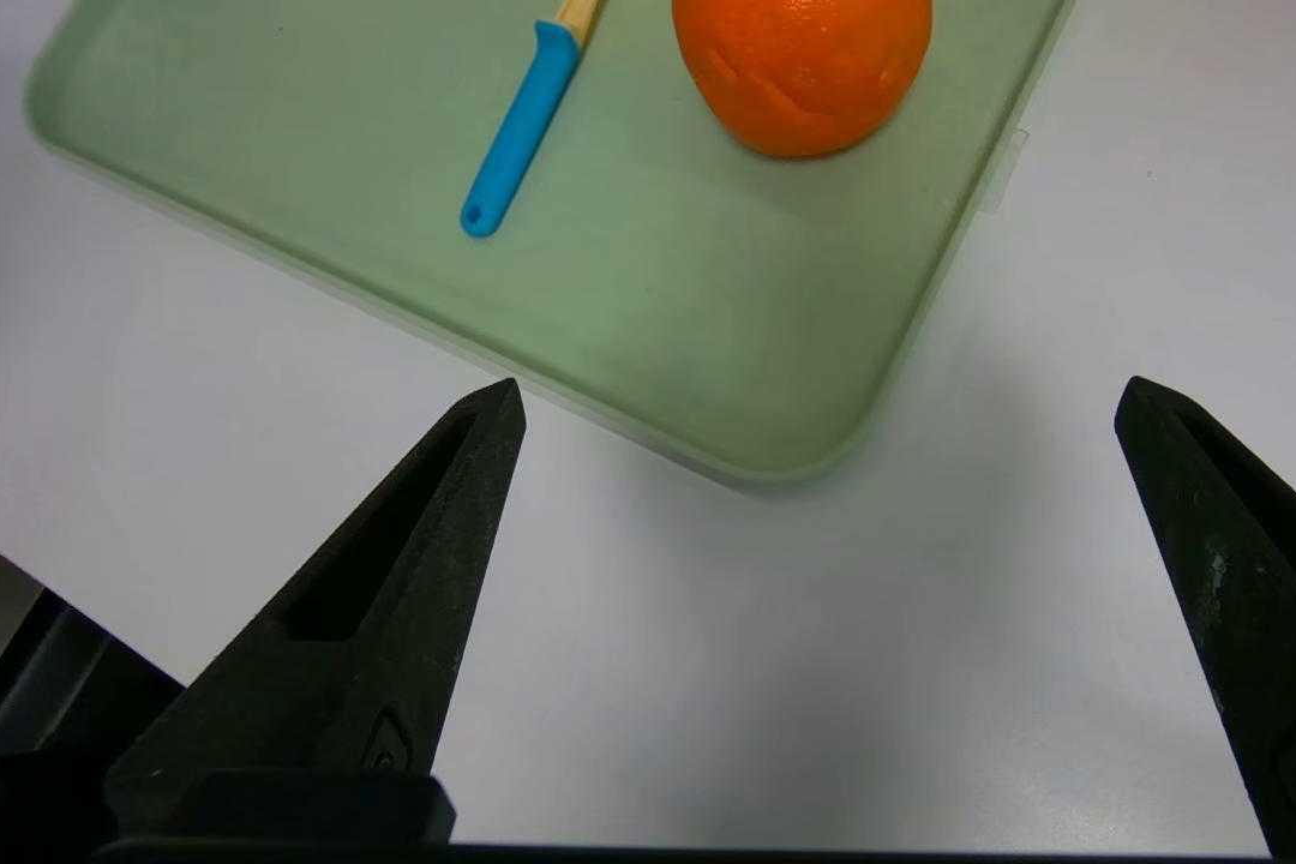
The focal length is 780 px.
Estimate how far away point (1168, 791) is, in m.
0.20
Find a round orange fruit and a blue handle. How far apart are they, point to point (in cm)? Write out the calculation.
Round orange fruit: at (801, 72), depth: about 20.1 cm
Blue handle: at (515, 133), depth: about 27.0 cm
Offset in the image plane: about 9.6 cm
Depth offset = 27.0 - 20.1 = 6.9 cm
Straight-line distance = sqrt(offset in the image plane^2 + depth offset^2) = sqrt(9.6^2 + 6.9^2) = 11.8 cm
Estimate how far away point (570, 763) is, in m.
0.23
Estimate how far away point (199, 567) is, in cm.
26.8
